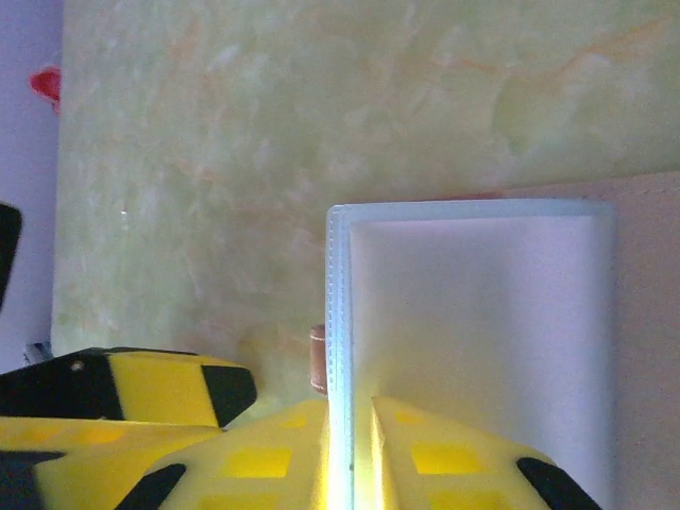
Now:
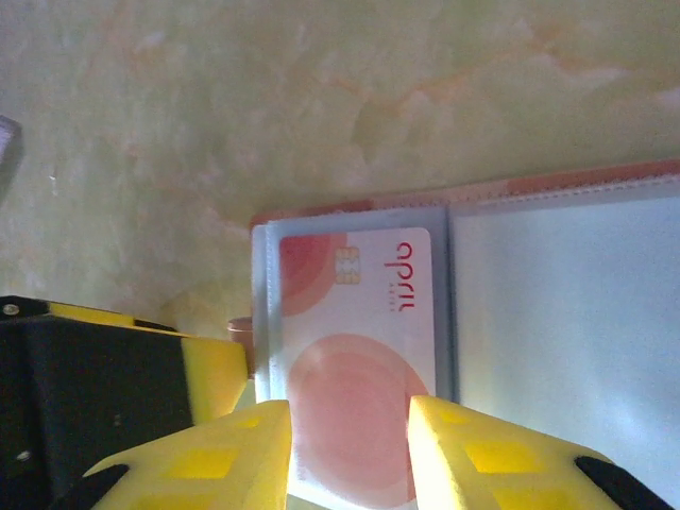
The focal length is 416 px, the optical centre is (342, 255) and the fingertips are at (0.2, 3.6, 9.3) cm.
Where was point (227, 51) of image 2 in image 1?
[315, 51]
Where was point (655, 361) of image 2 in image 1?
out of view
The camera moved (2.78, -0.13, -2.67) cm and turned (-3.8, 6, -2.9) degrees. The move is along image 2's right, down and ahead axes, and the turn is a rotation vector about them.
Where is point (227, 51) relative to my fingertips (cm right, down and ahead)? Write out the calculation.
Match in image 1: (315, 51)
Lens distortion: small
Without the rotation = (315, 51) rotated by (3.8, -6, 2.9) degrees = (281, 11)
Shift in x = 281 - 227 = 54 px
Pixels from centre = 281 - 342 = -61 px
Depth = (focal length * move right - pixels from centre * move ahead) / shift = (416 * 2.78 - (-61) * (-2.67)) / 54 = (1156.48 - 162.87) / 54 = 993.61 / 54 = 18.4 cm
Right of the camera ~ -5.2 cm
Down from the camera ~ -9.2 cm
From the fingertips = (right, down, depth) - fingertips = (-5.2, -9.2, 18.4) - (0.2, 3.6, 9.3) = (-5.4, -12.8, 9.1) cm
Between the fingers? no
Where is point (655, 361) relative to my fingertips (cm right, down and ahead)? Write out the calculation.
Match in image 1: out of view, so can't triangulate
Depth ~ 8.7 cm
Right of the camera = (x - centre x) * depth / focal length = (655 - 342) * 8.7 / 416 = 6.5 cm
Down from the camera = (y - centre y) * depth / focal length = (361 - 255) * 8.7 / 416 = 2.2 cm
From the fingertips = (right, down, depth) - fingertips = (6.5, 2.2, 8.7) - (0.2, 3.6, 9.3) = (6.3, -1.4, -0.6) cm
Between the fingers? no
